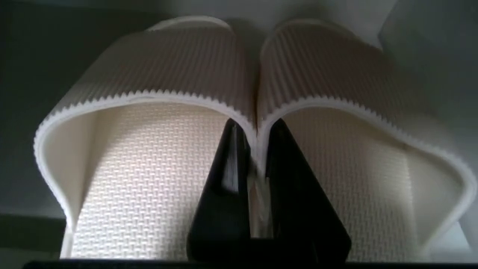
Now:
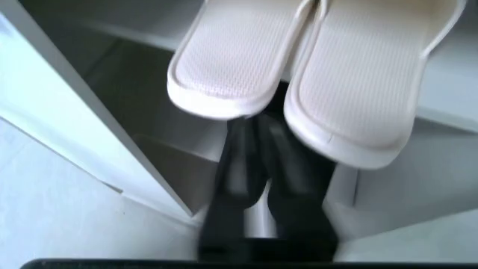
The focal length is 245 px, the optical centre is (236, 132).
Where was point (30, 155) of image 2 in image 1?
out of view
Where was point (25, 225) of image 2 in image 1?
out of view
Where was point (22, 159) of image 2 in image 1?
out of view
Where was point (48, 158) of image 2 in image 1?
out of view
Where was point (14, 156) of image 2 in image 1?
out of view
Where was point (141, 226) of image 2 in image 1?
out of view
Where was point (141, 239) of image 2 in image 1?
out of view
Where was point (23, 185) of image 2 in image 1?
out of view
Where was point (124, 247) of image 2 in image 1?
out of view
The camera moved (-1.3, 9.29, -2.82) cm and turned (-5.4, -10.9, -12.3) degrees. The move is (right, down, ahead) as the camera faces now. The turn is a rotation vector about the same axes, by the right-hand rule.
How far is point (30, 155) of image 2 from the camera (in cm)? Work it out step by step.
Same point in image 1: out of view, so can't triangulate
Depth ≈ 84.8 cm
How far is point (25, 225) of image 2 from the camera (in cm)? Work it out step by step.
Same point in image 1: out of view, so can't triangulate
Depth ≈ 73.1 cm
